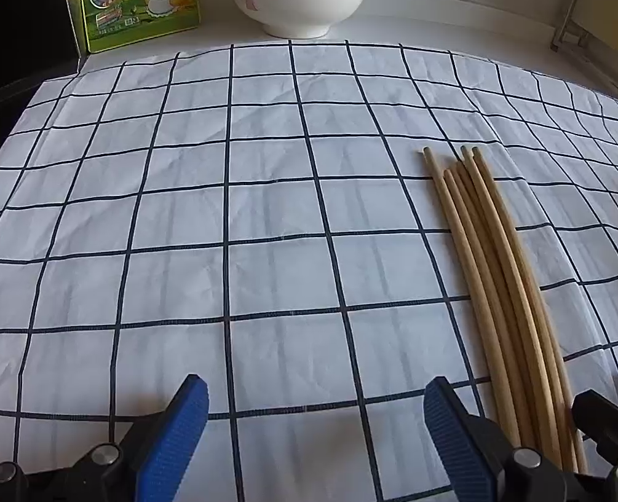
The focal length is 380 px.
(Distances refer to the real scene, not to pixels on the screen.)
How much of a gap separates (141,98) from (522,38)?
54.3cm

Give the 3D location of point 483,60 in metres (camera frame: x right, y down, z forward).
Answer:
(0.159, -0.181, 0.292)

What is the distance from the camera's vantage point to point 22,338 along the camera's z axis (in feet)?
0.420

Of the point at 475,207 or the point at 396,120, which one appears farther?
the point at 396,120

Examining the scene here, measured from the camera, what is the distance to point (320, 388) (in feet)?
0.427

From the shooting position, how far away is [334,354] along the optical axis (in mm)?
139

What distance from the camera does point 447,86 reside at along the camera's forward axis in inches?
10.95

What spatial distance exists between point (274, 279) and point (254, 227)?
3.1cm

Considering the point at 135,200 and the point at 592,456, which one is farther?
the point at 135,200

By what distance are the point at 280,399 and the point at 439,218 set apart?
121mm

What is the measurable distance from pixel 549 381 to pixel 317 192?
141 mm

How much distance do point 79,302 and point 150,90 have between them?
0.580 ft

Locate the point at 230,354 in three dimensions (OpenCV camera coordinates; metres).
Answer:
(-0.030, 0.039, 0.136)

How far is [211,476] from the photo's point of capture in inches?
4.23

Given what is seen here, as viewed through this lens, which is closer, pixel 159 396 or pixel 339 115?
pixel 159 396

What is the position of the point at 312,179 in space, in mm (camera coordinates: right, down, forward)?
(2, -38, 196)

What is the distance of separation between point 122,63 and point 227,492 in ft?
1.039

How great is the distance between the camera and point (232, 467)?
11.0cm

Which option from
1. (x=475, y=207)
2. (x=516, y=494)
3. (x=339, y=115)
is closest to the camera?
(x=516, y=494)

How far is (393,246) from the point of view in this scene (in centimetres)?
17.2

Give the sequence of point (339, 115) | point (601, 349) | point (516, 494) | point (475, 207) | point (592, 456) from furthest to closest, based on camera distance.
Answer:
point (339, 115) → point (475, 207) → point (601, 349) → point (592, 456) → point (516, 494)

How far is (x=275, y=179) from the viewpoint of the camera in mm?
195

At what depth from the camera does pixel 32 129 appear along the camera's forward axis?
0.212 m
